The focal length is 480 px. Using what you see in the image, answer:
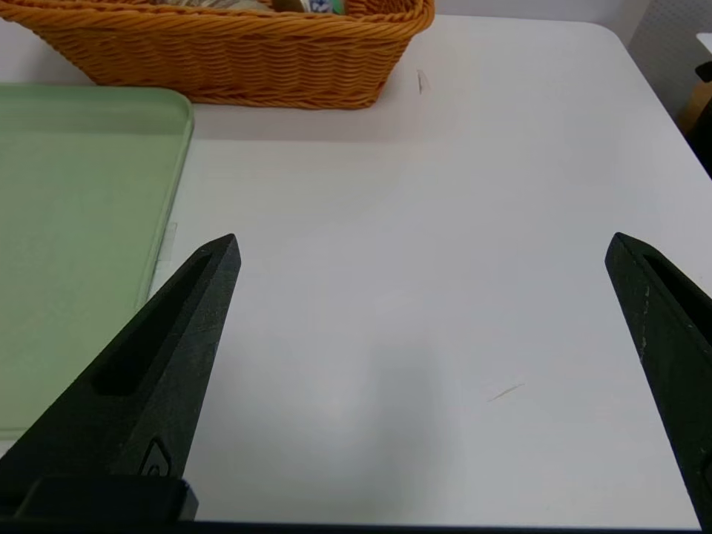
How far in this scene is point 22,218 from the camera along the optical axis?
0.315m

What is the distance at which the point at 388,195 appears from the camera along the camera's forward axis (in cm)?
34.4

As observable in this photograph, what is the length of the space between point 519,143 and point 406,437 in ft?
0.852

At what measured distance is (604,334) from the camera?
27.9 cm

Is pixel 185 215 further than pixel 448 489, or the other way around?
pixel 185 215

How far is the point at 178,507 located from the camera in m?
0.061

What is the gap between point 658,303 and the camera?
0.325 feet

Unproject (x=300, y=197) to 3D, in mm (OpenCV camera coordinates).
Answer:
(-38, -48, 338)

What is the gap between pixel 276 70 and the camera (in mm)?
358

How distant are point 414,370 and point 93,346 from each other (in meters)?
0.172

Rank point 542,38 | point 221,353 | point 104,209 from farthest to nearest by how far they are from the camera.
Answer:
point 542,38 > point 104,209 > point 221,353

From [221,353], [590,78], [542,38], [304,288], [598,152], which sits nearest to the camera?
[221,353]

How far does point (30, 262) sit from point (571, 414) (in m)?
0.320

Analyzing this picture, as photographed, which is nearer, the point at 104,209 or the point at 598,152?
the point at 104,209

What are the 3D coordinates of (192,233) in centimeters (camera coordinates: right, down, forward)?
(-10.4, -2.2, 31.5)

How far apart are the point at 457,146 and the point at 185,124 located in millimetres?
209

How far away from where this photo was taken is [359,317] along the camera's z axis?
281 millimetres

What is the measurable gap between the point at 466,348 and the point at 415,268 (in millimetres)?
62

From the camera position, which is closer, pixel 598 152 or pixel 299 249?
pixel 299 249

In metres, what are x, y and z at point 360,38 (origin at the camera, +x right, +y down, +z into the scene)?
(0.003, -0.150, 0.317)

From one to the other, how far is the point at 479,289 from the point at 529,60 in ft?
0.939

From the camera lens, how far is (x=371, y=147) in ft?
1.226

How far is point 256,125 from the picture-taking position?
38.4 centimetres
